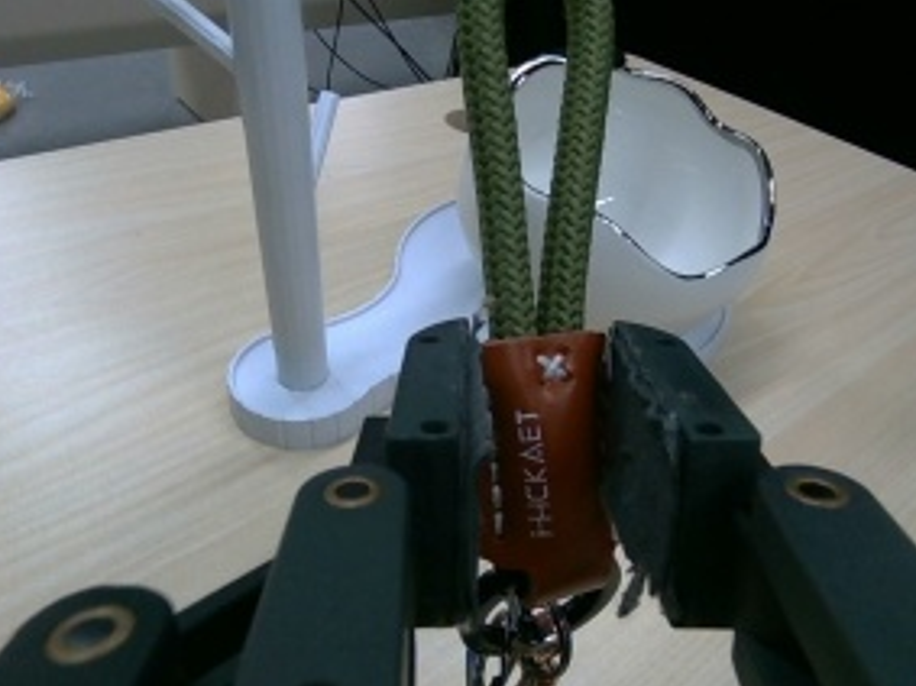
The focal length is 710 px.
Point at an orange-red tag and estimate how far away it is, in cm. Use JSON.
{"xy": [545, 519], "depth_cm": 9.2}
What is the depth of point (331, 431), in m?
0.269
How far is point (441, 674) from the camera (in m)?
0.211
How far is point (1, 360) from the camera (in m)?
0.288
